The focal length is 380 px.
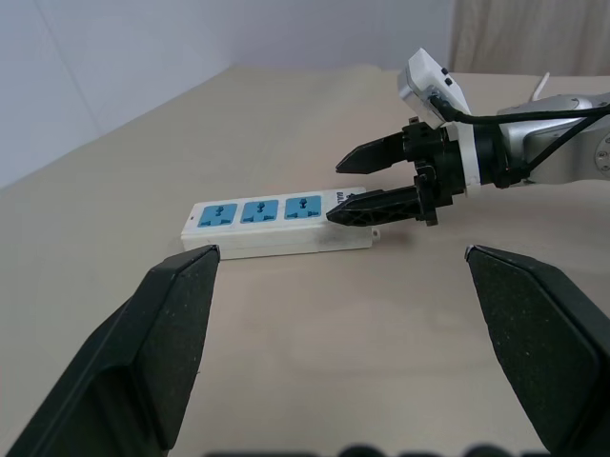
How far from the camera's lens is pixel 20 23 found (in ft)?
1.77

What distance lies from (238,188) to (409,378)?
1.000 feet

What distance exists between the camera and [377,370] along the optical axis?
256 mm

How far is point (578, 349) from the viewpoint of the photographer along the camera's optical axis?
0.202 ft

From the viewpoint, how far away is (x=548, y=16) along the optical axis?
1.18m

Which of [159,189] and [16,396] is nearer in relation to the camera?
[16,396]

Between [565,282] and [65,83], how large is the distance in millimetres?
733

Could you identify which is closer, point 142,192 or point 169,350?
point 169,350

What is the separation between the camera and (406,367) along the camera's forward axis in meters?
0.26

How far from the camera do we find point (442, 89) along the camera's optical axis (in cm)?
26.8

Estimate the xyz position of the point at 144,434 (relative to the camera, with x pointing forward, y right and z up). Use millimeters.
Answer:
(66, -28, -36)

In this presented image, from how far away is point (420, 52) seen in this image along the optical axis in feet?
0.91

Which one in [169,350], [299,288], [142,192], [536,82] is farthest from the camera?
[536,82]

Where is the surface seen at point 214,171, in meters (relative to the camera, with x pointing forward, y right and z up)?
(0.514, -0.122, 0.078)

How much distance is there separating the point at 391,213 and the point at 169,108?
61.6cm

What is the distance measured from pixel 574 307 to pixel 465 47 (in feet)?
4.81

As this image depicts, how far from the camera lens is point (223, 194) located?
46.3cm

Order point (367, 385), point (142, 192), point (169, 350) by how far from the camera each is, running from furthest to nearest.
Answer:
1. point (142, 192)
2. point (367, 385)
3. point (169, 350)

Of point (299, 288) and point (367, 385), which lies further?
point (299, 288)

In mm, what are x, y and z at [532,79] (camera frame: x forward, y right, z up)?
(642, 389, 256)

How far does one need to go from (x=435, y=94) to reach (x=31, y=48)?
0.60 metres

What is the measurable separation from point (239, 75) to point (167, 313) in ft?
2.94

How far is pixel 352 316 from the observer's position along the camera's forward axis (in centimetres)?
29.5
